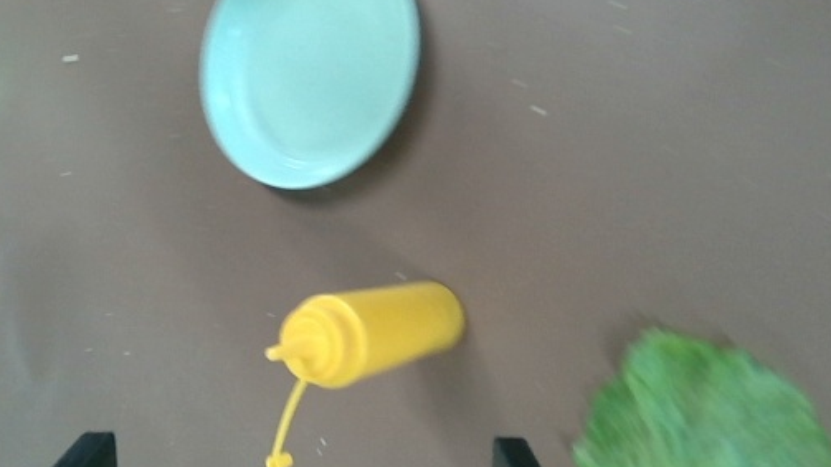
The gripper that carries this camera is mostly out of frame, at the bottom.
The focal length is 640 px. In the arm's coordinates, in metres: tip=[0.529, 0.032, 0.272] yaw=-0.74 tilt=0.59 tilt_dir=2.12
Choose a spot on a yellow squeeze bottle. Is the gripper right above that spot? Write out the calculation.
Yellow squeeze bottle: at (342, 339)
Where the gripper would land: (573, 327)
Offset right in the image ≈ -0.075 m
Offset up in the image ≈ 0.007 m
Image right, in the arm's axes = (cos(yaw), sin(yaw)) = (cos(-0.74), sin(-0.74)) = (0.738, -0.674)
Image up, in the arm's axes = (-sin(yaw), cos(yaw)) = (0.674, 0.738)
Move = offset right · image right + offset up · image up = -0.075 · (0.738, -0.674) + 0.007 · (0.674, 0.738) = (-0.051, 0.056) m
Target = tip + move = (0.529, 0.032) + (-0.051, 0.056) = (0.478, 0.088) m
Distance to move = √((-0.051)² + 0.056²) = 0.076 m
Lined up (within 0.02 m)? 0.076 ≥ 0.02, so no
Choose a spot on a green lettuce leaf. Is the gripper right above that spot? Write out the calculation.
Green lettuce leaf: at (709, 451)
Where the gripper would land: (573, 327)
Offset right in the image ≈ 0.075 m
Offset up in the image ≈ -0.060 m
Image right, in the arm's axes = (cos(yaw), sin(yaw)) = (cos(-0.74), sin(-0.74)) = (0.738, -0.674)
Image up, in the arm's axes = (-sin(yaw), cos(yaw)) = (0.674, 0.738)
Move = offset right · image right + offset up · image up = 0.075 · (0.738, -0.674) + (-0.060) · (0.674, 0.738) = (0.015, -0.095) m
Target = tip + move = (0.529, 0.032) + (0.015, -0.095) = (0.544, -0.063) m
Distance to move = √(0.015² + (-0.095)²) = 0.096 m
Lined up (within 0.02 m)? 0.096 ≥ 0.02, so no
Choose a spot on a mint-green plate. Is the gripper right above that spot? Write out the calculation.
Mint-green plate: at (309, 50)
Where the gripper would land: (573, 327)
Offset right in the image ≈ -0.196 m
Offset up in the image ≈ 0.207 m
Image right, in the arm's axes = (cos(yaw), sin(yaw)) = (cos(-0.74), sin(-0.74)) = (0.738, -0.674)
Image up, in the arm's axes = (-sin(yaw), cos(yaw)) = (0.674, 0.738)
Move = offset right · image right + offset up · image up = -0.196 · (0.738, -0.674) + 0.207 · (0.674, 0.738) = (-0.005, 0.285) m
Target = tip + move = (0.529, 0.032) + (-0.005, 0.285) = (0.524, 0.317) m
Distance to move = √((-0.005)² + 0.285²) = 0.285 m
Lined up (within 0.02 m)? 0.285 ≥ 0.02, so no
